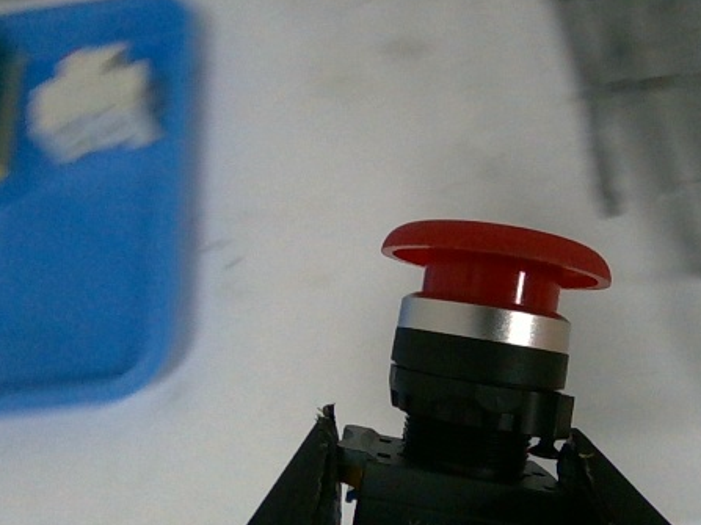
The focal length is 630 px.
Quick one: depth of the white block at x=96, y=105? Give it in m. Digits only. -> 0.429
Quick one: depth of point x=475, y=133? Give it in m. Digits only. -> 0.429
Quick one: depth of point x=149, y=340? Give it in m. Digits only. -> 0.382
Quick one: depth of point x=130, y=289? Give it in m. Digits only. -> 0.404
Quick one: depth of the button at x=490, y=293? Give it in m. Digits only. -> 0.086
